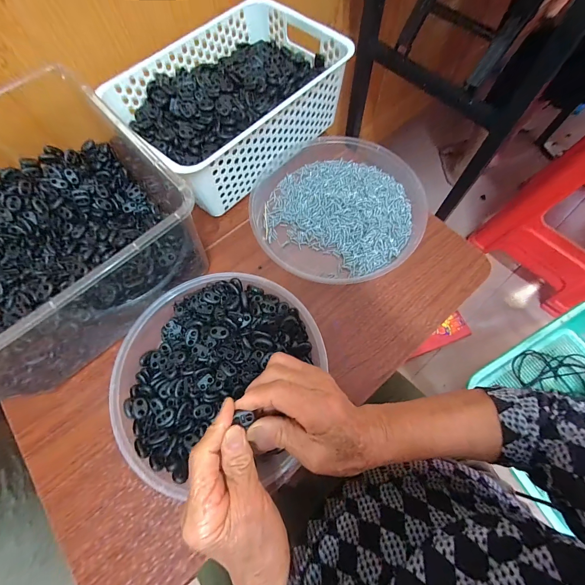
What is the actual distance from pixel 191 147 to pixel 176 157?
2.6cm

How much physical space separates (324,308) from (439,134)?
1123 mm

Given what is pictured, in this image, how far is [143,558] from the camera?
0.296 m

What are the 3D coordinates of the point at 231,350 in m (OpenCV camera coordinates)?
(-0.066, 0.064, 0.325)

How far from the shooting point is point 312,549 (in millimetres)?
310

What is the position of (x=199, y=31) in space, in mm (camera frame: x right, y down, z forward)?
(-134, -379, 417)

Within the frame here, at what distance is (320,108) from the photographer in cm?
42.1

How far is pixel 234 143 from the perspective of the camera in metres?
0.344

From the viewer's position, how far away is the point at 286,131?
15.85 inches

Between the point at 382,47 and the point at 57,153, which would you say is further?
the point at 382,47

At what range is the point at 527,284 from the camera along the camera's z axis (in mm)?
960

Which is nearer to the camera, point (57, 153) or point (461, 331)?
point (57, 153)

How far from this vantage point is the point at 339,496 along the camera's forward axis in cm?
34.8

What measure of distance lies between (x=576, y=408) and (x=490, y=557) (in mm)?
148

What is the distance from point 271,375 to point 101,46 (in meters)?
0.521

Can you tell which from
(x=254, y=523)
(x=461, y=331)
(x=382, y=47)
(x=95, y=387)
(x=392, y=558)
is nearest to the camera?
(x=254, y=523)

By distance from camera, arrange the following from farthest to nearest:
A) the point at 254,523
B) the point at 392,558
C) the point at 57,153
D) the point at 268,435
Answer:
the point at 57,153 → the point at 392,558 → the point at 268,435 → the point at 254,523

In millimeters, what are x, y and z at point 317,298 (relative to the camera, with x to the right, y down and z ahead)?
(32, 8, 381)

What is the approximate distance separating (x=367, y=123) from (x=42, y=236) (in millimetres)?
1030

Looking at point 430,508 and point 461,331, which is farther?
point 461,331

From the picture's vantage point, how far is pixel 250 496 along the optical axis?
0.210m

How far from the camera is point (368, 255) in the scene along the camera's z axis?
1.264ft

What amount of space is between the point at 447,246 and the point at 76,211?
0.509 meters
